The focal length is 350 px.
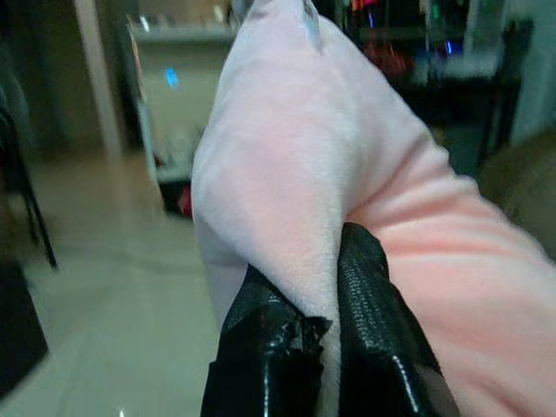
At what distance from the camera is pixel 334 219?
72 mm

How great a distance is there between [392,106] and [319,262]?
105 millimetres

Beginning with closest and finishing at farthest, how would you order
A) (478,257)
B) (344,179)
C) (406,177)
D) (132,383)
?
1. (344,179)
2. (478,257)
3. (406,177)
4. (132,383)

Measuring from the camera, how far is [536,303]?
0.312 feet

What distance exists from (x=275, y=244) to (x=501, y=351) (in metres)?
0.062

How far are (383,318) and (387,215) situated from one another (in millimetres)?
74

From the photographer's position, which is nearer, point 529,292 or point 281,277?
point 281,277

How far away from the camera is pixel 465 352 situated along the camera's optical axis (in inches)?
3.32

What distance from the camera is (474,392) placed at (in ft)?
0.252

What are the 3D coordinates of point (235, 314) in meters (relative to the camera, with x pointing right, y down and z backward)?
(-0.007, 0.019, -0.061)

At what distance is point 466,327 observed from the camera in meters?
0.090

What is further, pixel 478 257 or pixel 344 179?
pixel 478 257

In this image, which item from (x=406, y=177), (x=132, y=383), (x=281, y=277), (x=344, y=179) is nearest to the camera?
(x=281, y=277)

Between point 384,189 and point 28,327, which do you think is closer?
point 384,189

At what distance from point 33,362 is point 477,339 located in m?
1.186

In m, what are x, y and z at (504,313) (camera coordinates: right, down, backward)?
(0.058, 0.028, -0.091)

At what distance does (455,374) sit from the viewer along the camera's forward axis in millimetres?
79

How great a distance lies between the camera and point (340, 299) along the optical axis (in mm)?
63

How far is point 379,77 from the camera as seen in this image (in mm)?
158

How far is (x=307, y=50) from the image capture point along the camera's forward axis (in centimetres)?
13.8

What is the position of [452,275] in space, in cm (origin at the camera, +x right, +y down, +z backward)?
(5.2, 2.1, -10.5)

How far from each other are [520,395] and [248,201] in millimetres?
70

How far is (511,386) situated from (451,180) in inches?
3.55
